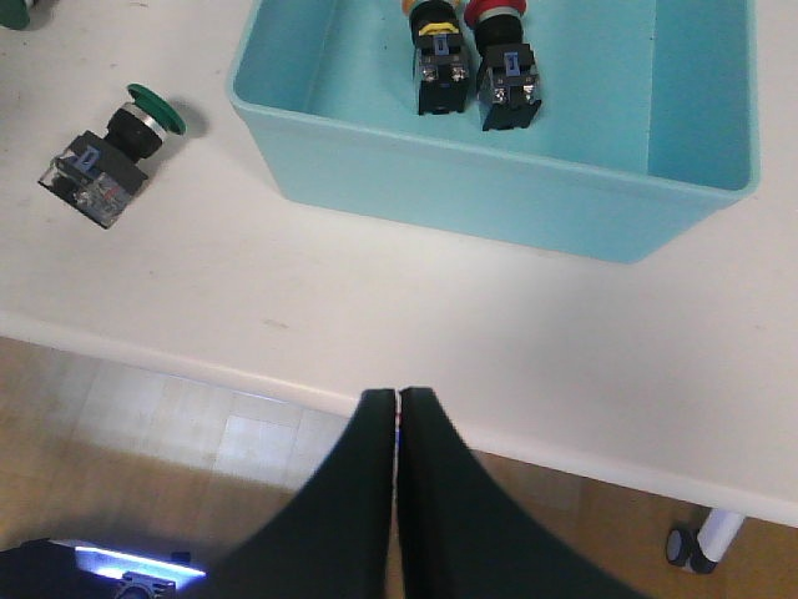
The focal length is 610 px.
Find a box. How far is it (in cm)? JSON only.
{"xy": [639, 146], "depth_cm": 39.9}
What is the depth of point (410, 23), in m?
0.40
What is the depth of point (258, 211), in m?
0.39
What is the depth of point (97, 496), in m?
1.09
